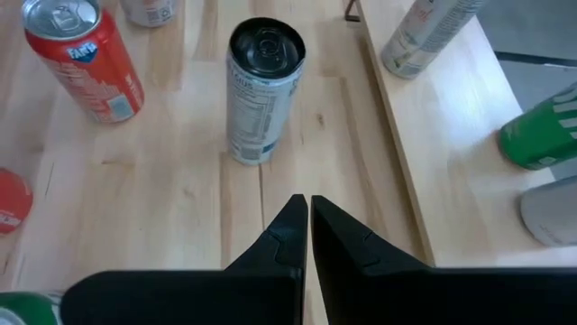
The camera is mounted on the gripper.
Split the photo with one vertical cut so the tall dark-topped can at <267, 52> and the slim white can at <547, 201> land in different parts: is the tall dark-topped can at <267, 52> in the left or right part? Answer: left
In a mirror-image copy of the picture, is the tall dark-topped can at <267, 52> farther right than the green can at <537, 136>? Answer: yes
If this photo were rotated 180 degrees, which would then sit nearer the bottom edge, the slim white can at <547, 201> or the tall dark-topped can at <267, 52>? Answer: the tall dark-topped can
